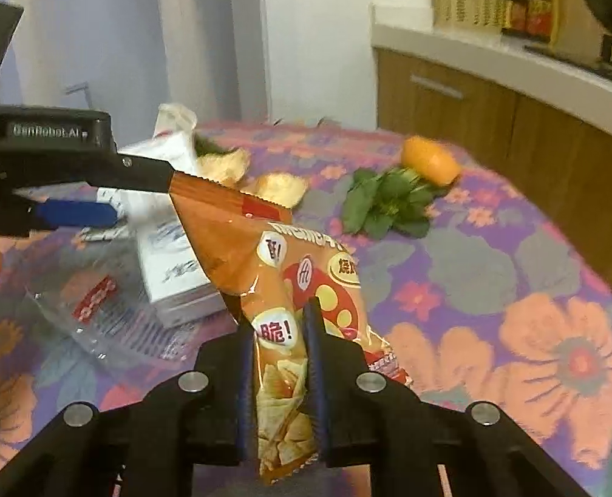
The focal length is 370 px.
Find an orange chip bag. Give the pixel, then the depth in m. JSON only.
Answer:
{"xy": [284, 276], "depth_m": 0.119}

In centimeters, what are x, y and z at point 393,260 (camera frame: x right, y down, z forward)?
(5.9, 0.8, 25.1)

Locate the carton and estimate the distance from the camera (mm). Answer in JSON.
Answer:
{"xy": [169, 252], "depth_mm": 204}

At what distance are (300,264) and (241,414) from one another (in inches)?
2.41

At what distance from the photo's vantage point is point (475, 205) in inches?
11.68

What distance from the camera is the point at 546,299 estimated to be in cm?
20.6

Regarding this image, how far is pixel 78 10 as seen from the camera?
1.430m

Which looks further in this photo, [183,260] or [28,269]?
[28,269]

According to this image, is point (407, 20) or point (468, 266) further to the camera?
point (407, 20)

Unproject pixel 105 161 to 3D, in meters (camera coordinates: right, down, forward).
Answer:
(-0.089, -0.038, 0.146)

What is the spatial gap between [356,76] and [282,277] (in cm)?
75.6

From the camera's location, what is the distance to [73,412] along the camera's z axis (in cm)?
6.2

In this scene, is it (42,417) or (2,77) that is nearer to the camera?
(42,417)

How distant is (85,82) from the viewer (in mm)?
1682

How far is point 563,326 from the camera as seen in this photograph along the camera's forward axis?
18.7cm

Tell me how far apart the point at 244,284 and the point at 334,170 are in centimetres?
26.8

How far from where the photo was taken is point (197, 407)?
0.237 ft

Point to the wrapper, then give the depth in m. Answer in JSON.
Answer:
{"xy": [114, 312], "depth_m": 0.221}

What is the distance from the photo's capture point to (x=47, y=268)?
25.8cm
